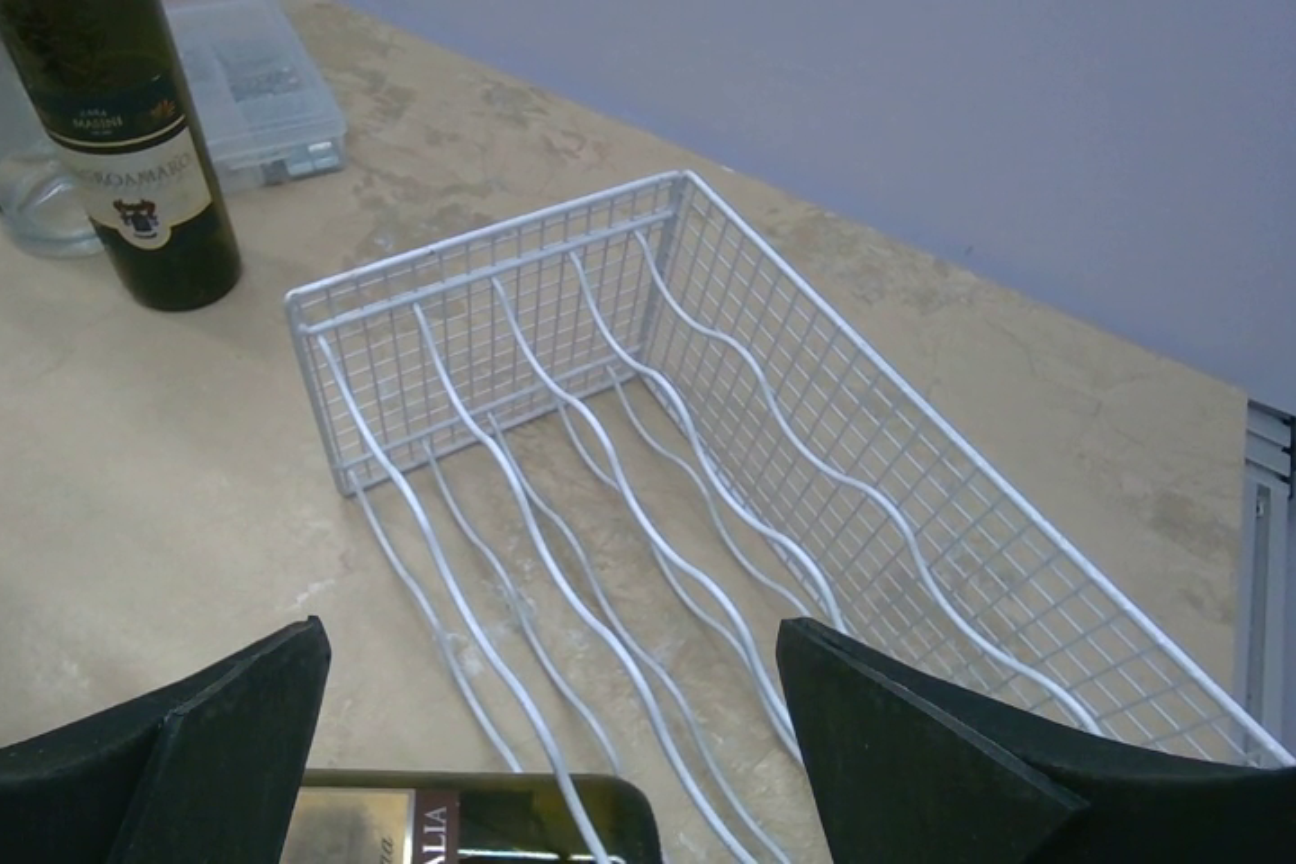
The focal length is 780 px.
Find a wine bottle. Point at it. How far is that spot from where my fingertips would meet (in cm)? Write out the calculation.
Where the fingertips would meet: pixel (552, 634), depth: about 14.6 cm
Wine bottle: pixel (92, 45), depth: about 36.1 cm
Ahead = object depth - fingertip depth = 36.1 - 14.6 = 21.5 cm
Right of the fingertips: about -21.8 cm
Down from the fingertips: about -22.1 cm
Distance = sqrt(ahead^2 + right^2 + down^2) = sqrt(21.5^2 + (-21.8)^2 + (-22.1)^2) = 37.8 cm
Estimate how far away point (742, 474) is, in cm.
46.1
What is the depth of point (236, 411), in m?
0.453
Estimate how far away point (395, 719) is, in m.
0.361
